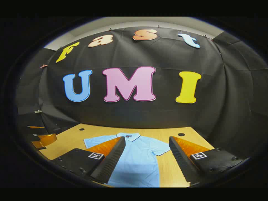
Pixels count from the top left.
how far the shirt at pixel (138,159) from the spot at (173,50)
82.3 centimetres
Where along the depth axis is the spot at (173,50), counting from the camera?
47.2 centimetres
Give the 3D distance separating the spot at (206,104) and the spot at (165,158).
60.3 centimetres
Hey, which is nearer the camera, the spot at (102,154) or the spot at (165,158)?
the spot at (102,154)
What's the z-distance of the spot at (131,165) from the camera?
26.3 centimetres
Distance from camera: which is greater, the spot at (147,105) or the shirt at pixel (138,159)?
the spot at (147,105)
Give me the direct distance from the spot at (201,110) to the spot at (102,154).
78.5 centimetres
